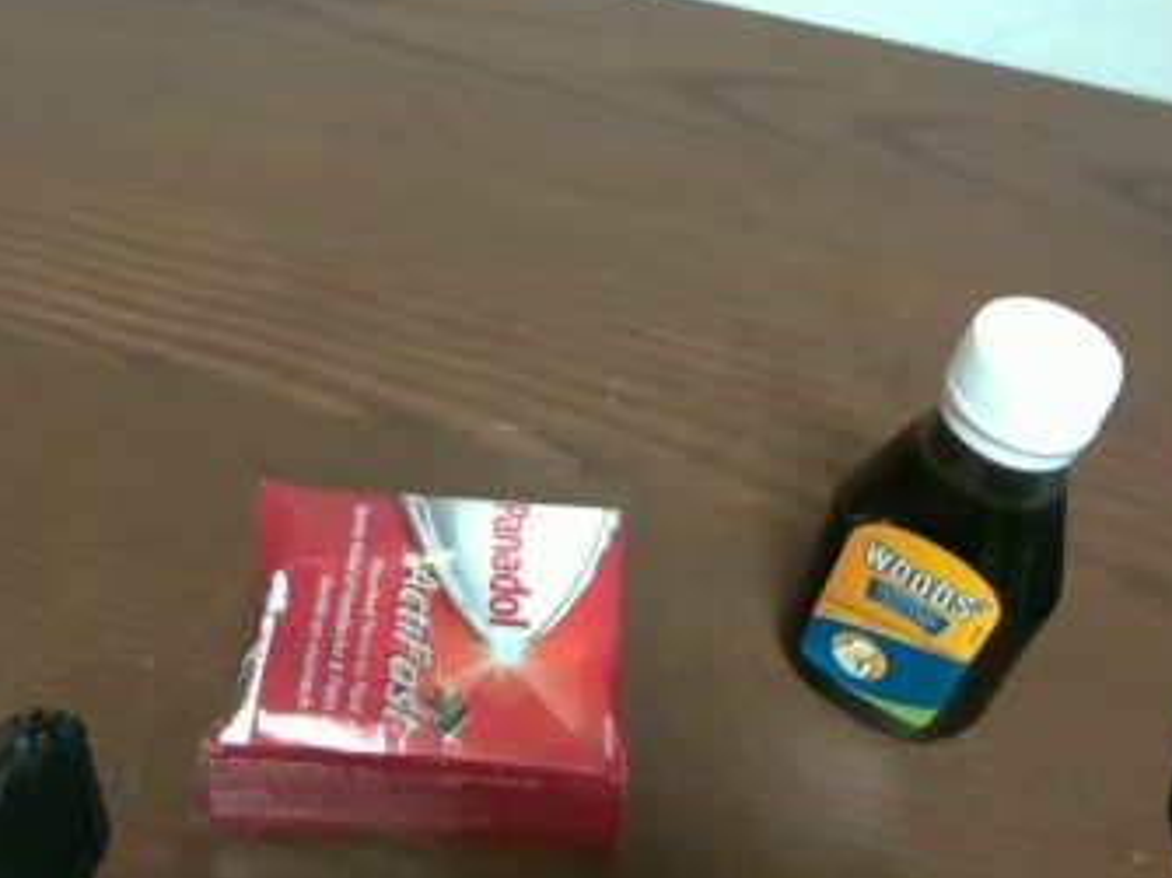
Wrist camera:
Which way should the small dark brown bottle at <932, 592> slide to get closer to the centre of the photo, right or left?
left
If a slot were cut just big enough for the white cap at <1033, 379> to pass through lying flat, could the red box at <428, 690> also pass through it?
no
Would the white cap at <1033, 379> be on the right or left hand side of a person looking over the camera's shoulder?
right
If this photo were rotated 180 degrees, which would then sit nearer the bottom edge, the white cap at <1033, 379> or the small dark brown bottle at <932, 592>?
the white cap
